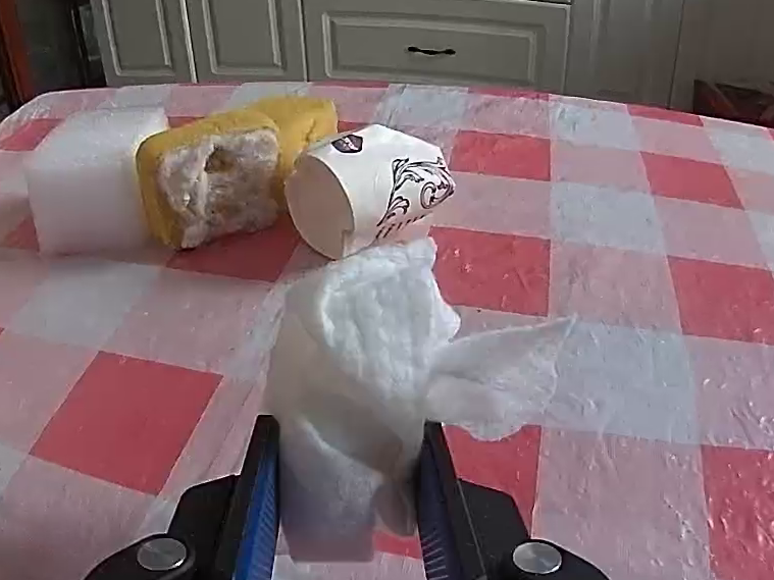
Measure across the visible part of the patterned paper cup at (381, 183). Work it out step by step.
Physical size ≈ 7.3 cm
Edge pixels: (289, 211), (447, 164)
Size in pixels = √((447 − 289)² + (211 − 164)²) = 165 px
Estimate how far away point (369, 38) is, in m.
1.65
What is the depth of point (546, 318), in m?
0.24
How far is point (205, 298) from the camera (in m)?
0.27
